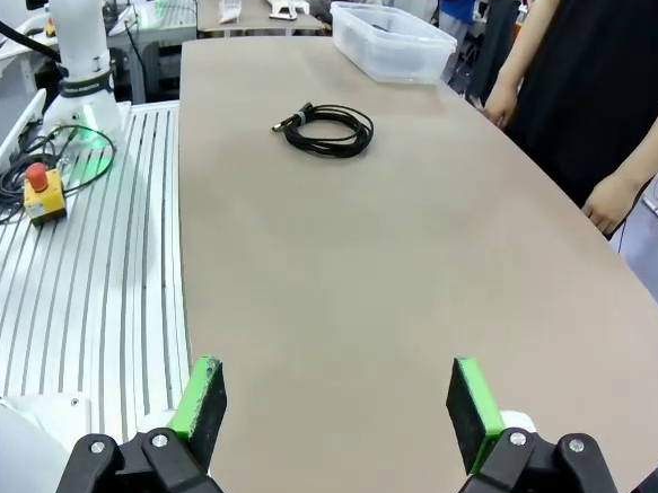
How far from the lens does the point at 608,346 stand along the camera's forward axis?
0.383m

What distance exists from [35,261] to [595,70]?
1076 mm

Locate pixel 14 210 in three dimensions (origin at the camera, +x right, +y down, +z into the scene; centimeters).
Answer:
(-61.9, -7.7, 63.3)

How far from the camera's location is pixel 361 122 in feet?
2.212

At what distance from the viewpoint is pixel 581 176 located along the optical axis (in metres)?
0.732

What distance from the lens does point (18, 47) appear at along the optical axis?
1395mm

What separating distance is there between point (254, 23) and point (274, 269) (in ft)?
5.569

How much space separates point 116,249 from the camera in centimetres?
59.6

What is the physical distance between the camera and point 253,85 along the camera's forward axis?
751 millimetres

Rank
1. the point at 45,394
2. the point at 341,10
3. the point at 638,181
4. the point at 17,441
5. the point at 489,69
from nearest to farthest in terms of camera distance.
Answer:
the point at 17,441 → the point at 45,394 → the point at 638,181 → the point at 341,10 → the point at 489,69

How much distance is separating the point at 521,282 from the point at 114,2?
2.219m

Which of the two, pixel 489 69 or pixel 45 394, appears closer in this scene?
pixel 45 394

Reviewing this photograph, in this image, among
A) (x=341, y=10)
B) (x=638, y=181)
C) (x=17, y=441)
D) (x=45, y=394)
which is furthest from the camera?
(x=341, y=10)

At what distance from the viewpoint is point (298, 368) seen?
0.334m

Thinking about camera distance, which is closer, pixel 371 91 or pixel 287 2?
pixel 371 91

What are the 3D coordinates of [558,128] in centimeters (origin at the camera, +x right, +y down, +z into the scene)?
(48.1, -25.2, 74.1)

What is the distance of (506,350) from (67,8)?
91.7 centimetres

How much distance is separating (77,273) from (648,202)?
3601mm

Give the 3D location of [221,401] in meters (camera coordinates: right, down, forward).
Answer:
(-0.036, 0.051, 0.126)

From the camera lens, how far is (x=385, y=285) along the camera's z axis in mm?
414

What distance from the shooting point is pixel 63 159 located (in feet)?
2.485

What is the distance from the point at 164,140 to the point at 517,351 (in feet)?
2.681

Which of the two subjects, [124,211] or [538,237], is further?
[124,211]
